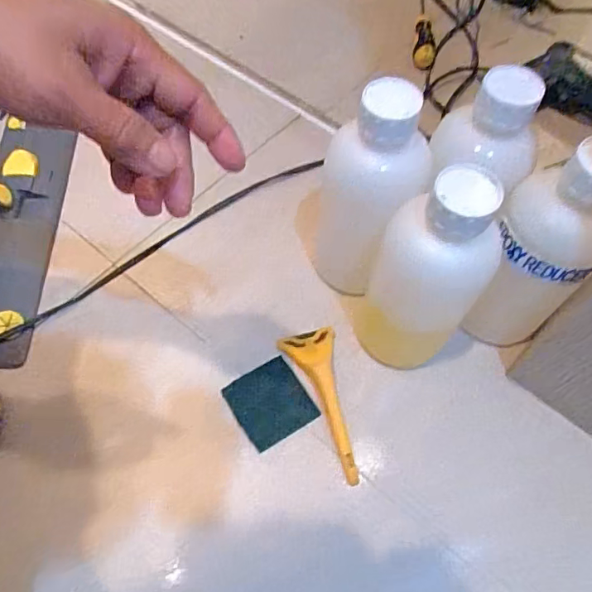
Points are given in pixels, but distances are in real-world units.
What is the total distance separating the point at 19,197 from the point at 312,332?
392 millimetres

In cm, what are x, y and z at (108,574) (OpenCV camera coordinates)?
(-16.6, 24.7, 42.2)

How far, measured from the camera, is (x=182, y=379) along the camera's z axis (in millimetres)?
510

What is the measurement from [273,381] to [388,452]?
0.443 feet

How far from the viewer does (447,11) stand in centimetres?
90.4

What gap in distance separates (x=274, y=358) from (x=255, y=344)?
0.028m

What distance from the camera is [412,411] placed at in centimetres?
49.9

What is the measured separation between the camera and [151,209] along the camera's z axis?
0.856 ft

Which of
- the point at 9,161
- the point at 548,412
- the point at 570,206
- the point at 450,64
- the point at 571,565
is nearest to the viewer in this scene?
the point at 570,206

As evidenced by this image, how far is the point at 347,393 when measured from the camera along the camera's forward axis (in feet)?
1.659

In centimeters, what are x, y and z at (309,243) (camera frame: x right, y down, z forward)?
(1.6, -6.3, 60.5)

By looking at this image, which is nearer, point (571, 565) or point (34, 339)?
point (571, 565)

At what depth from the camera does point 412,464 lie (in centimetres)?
47.1

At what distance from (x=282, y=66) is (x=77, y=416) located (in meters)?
0.848

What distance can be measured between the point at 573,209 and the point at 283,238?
0.317 metres

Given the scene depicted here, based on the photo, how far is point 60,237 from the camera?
1.946 ft

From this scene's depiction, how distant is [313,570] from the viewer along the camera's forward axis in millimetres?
431

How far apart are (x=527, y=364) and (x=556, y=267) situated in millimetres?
150

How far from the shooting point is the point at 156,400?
49.8cm

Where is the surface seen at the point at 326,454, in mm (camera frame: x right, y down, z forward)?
(30, 155, 475)

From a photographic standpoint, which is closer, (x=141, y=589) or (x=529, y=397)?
(x=141, y=589)

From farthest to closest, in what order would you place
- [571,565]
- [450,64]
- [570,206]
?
[450,64]
[571,565]
[570,206]

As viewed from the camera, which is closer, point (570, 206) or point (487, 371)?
point (570, 206)
